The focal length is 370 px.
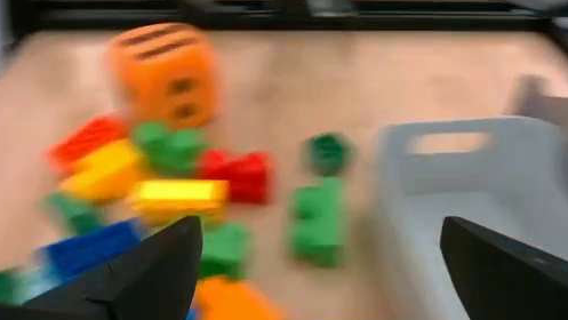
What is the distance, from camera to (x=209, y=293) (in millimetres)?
227

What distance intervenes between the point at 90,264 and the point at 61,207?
0.155ft

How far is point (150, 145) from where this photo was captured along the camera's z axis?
1.041ft

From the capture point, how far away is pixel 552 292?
6.5 cm

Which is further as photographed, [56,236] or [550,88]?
[550,88]

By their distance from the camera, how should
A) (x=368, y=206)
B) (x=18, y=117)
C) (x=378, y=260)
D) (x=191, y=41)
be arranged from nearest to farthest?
(x=378, y=260) → (x=368, y=206) → (x=191, y=41) → (x=18, y=117)

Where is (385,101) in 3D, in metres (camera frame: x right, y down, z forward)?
(0.116, -0.067, 0.417)

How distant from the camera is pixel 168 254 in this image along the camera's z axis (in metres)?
0.082

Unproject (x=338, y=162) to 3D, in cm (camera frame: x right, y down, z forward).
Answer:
(4.8, 0.3, 32.2)

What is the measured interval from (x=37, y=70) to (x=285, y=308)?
0.412 metres

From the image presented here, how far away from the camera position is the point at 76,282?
6.6cm

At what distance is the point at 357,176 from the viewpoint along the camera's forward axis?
33.8 centimetres

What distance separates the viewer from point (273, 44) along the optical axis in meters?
0.499

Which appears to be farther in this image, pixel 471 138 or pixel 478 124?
pixel 471 138

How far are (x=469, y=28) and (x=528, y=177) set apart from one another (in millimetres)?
340

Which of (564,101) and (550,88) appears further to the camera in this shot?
(550,88)

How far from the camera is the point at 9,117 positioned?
0.385m

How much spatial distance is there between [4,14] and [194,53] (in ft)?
1.010

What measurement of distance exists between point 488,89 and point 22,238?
0.499 m

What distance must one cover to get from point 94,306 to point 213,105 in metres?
0.329

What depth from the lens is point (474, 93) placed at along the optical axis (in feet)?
1.421

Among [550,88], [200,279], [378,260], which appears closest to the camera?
[200,279]

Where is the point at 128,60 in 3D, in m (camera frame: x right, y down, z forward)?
(-0.135, -0.087, 0.322)
